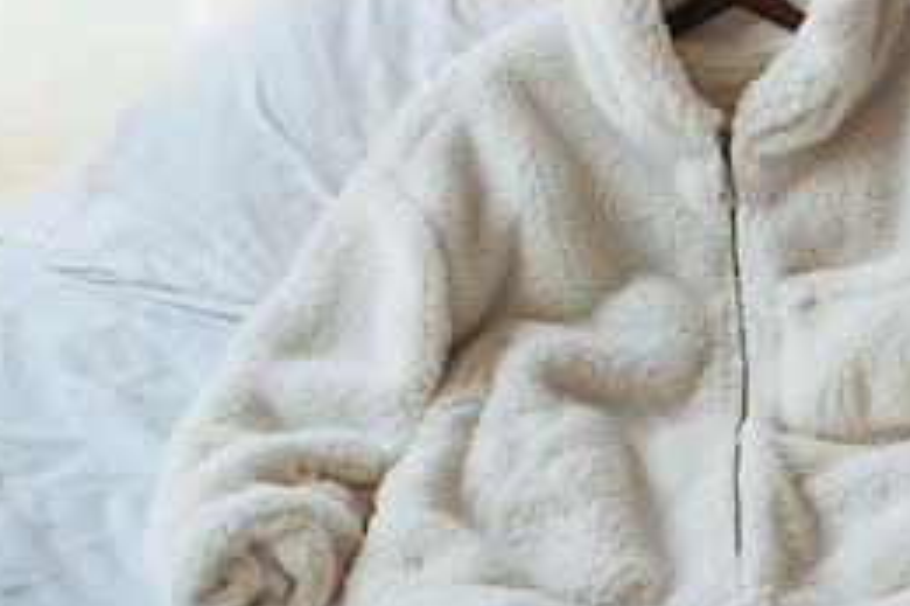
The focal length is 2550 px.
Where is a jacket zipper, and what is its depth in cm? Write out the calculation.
Position in the image: (743, 348)
Endpoints: (729, 127), (740, 551)
Span in pixels = sqrt((740 - 729)**2 + (551 - 127)**2) = 424 px
Physical span ~ 31.8 cm
Depth = focal length * physical span / span in pixels = 2550 * 31.8 / 424 = 191.2 cm
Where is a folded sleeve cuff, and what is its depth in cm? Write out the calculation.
Position in the image: (253, 562)
Endpoints: (162, 590), (358, 534)
Span in pixels = sqrt((358 - 162)**2 + (590 - 534)**2) = 204 px
Physical span ~ 12.8 cm
Depth = focal length * physical span / span in pixels = 2550 * 12.8 / 204 = 160.0 cm
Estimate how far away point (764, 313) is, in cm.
188.8
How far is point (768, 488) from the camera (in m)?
1.721
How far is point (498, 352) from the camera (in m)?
1.845
